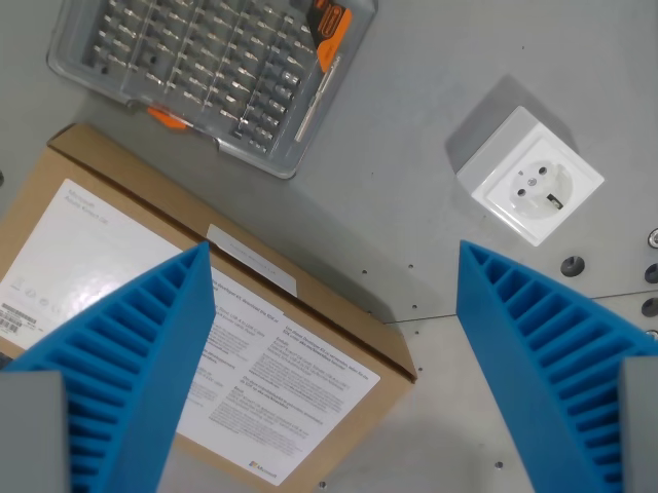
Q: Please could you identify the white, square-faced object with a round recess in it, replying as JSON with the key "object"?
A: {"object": "power socket"}
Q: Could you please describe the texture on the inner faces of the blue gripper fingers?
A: They have a row of parallel raised ridges with dark gaps between them.
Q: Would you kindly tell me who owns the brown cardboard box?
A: I can't tell from the photo.
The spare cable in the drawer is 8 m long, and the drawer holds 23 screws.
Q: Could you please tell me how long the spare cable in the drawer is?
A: The spare cable in the drawer is 8 m long.
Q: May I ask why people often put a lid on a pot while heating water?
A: A lid keeps heat and steam in, so the water boils sooner.
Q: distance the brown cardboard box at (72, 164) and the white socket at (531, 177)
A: 11.4 inches
